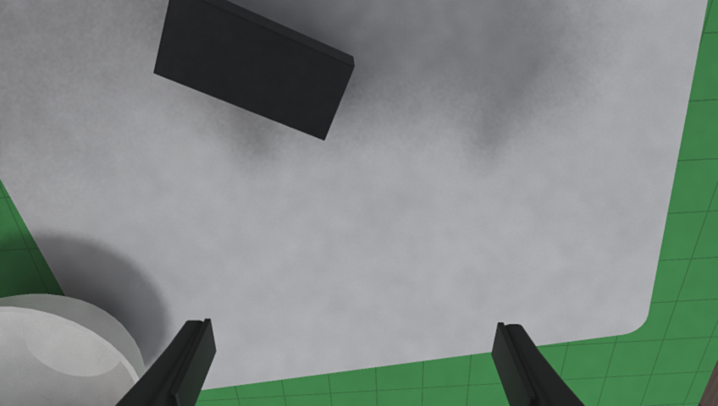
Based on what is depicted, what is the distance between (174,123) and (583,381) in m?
0.272

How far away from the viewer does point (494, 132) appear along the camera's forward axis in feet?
0.624

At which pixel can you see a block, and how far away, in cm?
(253, 63), 14.7 cm

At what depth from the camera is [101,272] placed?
216 mm

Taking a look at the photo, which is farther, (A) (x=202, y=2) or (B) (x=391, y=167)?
(B) (x=391, y=167)

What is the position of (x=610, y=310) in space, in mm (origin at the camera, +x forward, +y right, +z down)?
(237, 139, 60)

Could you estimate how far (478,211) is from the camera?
0.680 feet

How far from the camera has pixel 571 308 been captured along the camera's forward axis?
23.5 cm

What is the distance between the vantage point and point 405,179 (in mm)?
199

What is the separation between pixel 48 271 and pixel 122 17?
0.440 feet

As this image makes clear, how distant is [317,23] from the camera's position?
16.9 centimetres

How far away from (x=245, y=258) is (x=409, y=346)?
0.105 metres

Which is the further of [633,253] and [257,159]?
[633,253]

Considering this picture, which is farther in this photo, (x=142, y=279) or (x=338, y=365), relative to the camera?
(x=338, y=365)

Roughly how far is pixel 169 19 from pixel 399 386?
0.739ft

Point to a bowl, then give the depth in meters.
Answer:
(63, 353), 0.233 meters

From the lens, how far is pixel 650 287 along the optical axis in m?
0.231

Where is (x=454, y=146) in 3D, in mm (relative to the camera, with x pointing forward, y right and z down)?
(193, 43, -25)

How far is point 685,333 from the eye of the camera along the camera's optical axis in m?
0.248
